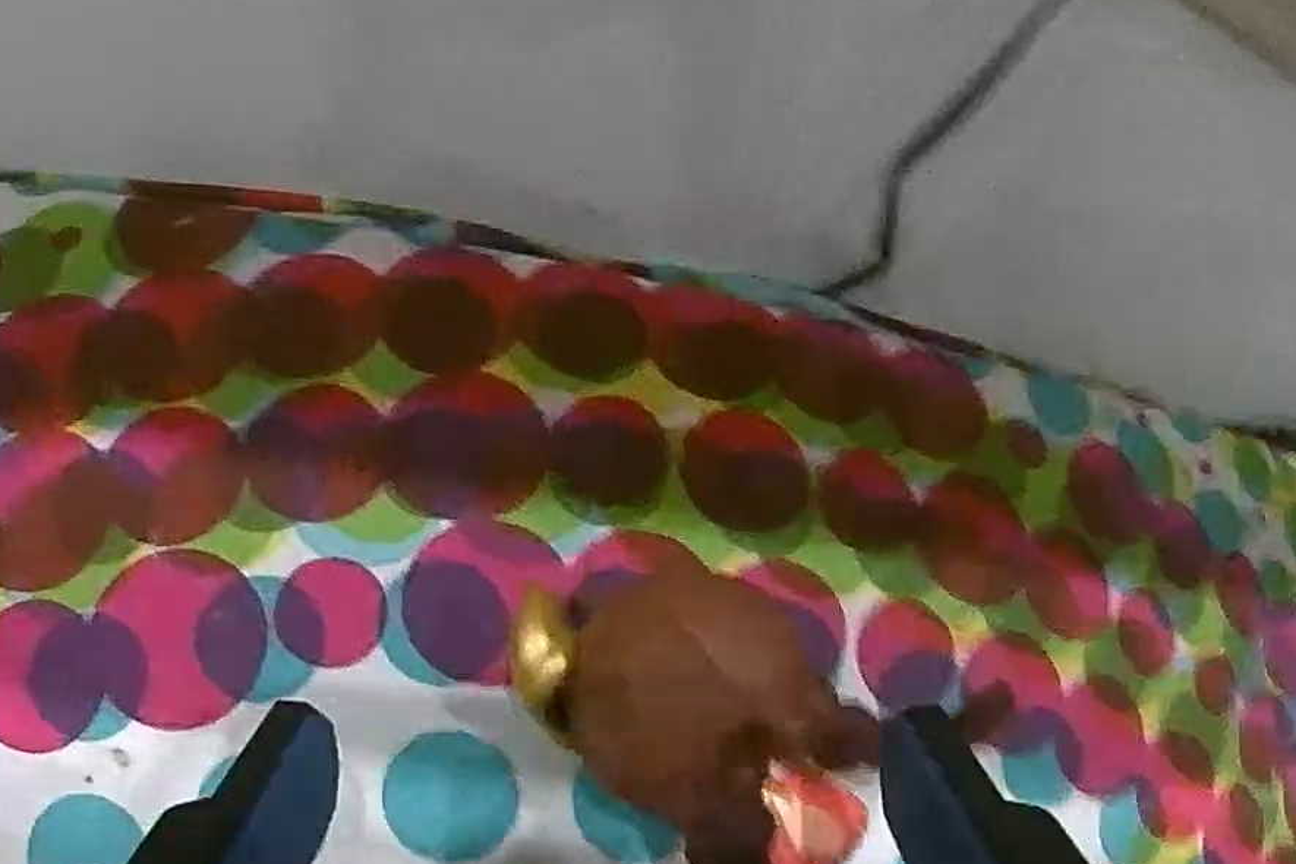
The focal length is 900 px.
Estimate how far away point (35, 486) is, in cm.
15.4
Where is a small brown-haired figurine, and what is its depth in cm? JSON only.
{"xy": [681, 687], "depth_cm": 13.3}
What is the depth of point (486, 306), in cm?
19.5
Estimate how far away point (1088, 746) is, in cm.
18.4
